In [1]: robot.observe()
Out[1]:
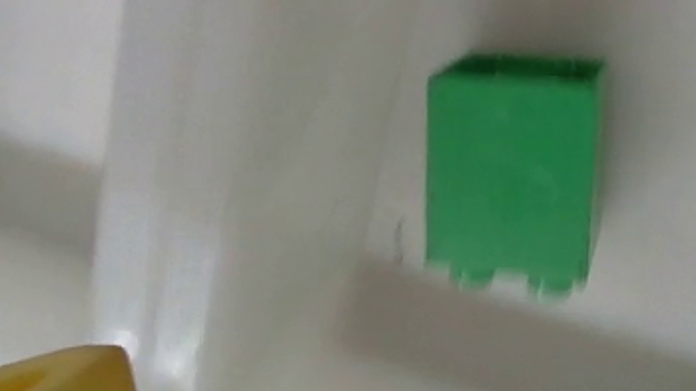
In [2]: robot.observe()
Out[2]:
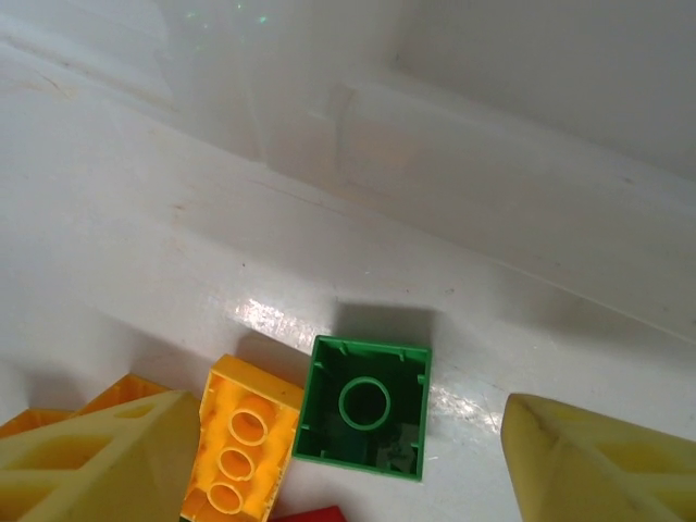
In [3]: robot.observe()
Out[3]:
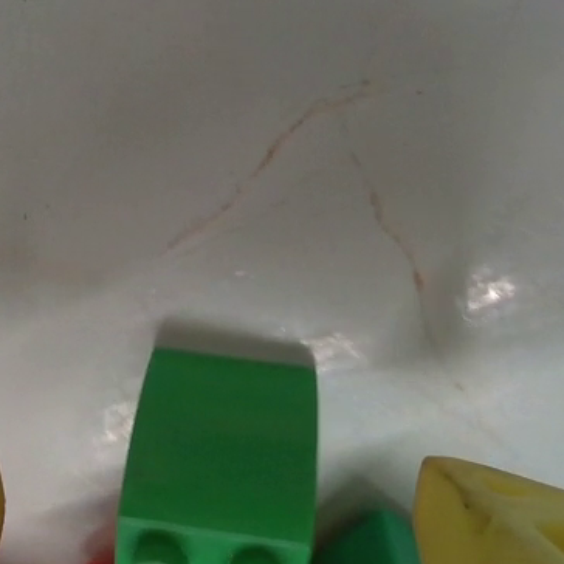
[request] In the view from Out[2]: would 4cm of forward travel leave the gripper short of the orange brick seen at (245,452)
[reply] no
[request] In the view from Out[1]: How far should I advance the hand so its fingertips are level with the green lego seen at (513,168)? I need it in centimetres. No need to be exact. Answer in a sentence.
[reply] Counting only the direction the gripper points, the green lego seen at (513,168) is ahead of the jaw tips by 6cm.
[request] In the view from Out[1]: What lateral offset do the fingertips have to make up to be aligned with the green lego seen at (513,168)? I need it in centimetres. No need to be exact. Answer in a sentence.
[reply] Centering the tool tip on the green lego seen at (513,168) calls for a sideways translation of 1cm right.
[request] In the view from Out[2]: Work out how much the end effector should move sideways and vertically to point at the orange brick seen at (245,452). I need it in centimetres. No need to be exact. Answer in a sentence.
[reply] Lining the jaws up with the orange brick seen at (245,452) requires a translation of 3cm left and 4cm down.
